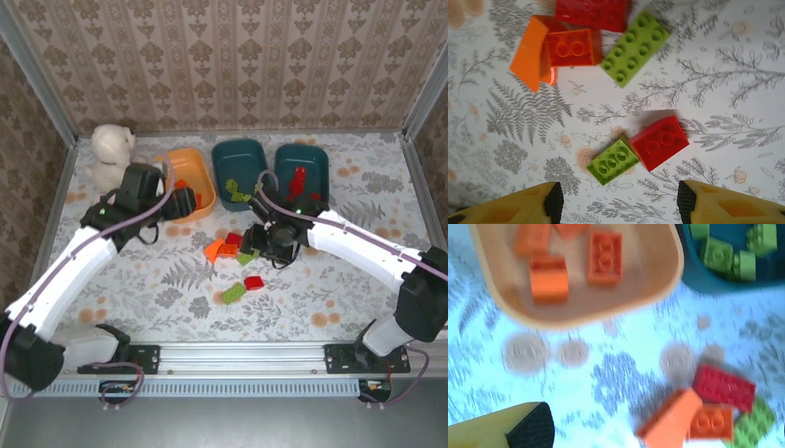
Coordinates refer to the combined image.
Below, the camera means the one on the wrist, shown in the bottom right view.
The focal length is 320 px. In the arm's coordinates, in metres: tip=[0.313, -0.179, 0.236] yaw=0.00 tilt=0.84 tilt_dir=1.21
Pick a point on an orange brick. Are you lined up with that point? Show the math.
Orange brick: pixel (670, 426)
Going straight down, the gripper lands at: (579, 409)
Offset right in the image ~ 0.076 m
Offset up in the image ~ -0.015 m
Image right, in the arm's axes = (cos(yaw), sin(yaw)) = (cos(0.00), sin(0.00)) = (1.000, 0.000)
Image up, in the arm's axes = (-sin(yaw), cos(yaw)) = (0.000, 1.000)
Move = offset right * image right + offset up * image up = 0.076 * (1.000, 0.000) + (-0.015) * (0.000, 1.000) = (0.076, -0.015) m
Target = tip + move = (0.313, -0.179) + (0.076, -0.015) = (0.389, -0.194) m
Length of the move = sqrt(0.076**2 + (-0.015)**2) = 0.077 m
Lined up (within 0.02 m)? 0.077 >= 0.02, so no
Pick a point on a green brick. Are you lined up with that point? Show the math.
Green brick: pixel (752, 427)
Going straight down, the gripper lands at: (579, 409)
Offset right in the image ~ 0.174 m
Offset up in the image ~ -0.022 m
Image right, in the arm's axes = (cos(yaw), sin(yaw)) = (cos(0.00), sin(0.00)) = (1.000, 0.000)
Image up, in the arm's axes = (-sin(yaw), cos(yaw)) = (0.000, 1.000)
Move = offset right * image right + offset up * image up = 0.174 * (1.000, 0.000) + (-0.022) * (0.000, 1.000) = (0.174, -0.022) m
Target = tip + move = (0.313, -0.179) + (0.174, -0.022) = (0.487, -0.201) m
Length of the move = sqrt(0.174**2 + (-0.022)**2) = 0.175 m
Lined up (within 0.02 m)? 0.175 >= 0.02, so no
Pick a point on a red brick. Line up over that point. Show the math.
Red brick: pixel (724, 387)
Going straight down, the gripper lands at: (579, 409)
Offset right in the image ~ 0.138 m
Offset up in the image ~ 0.019 m
Image right, in the arm's axes = (cos(yaw), sin(yaw)) = (cos(0.00), sin(0.00)) = (1.000, 0.000)
Image up, in the arm's axes = (-sin(yaw), cos(yaw)) = (0.000, 1.000)
Move = offset right * image right + offset up * image up = 0.138 * (1.000, 0.000) + 0.019 * (0.000, 1.000) = (0.138, 0.019) m
Target = tip + move = (0.313, -0.179) + (0.138, 0.019) = (0.451, -0.160) m
Length of the move = sqrt(0.138**2 + 0.019**2) = 0.139 m
Lined up already (within 0.02 m)? 0.139 >= 0.02, so no
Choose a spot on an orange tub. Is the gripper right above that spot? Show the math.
Orange tub: pixel (668, 266)
Going straight down, the gripper lands at: (579, 409)
Offset right in the image ~ 0.067 m
Offset up in the image ~ 0.127 m
Image right, in the arm's axes = (cos(yaw), sin(yaw)) = (cos(0.00), sin(0.00)) = (1.000, 0.000)
Image up, in the arm's axes = (-sin(yaw), cos(yaw)) = (0.000, 1.000)
Move = offset right * image right + offset up * image up = 0.067 * (1.000, 0.000) + 0.127 * (0.000, 1.000) = (0.067, 0.127) m
Target = tip + move = (0.313, -0.179) + (0.067, 0.127) = (0.380, -0.052) m
Length of the move = sqrt(0.067**2 + 0.127**2) = 0.144 m
Lined up (within 0.02 m)? 0.144 >= 0.02, so no
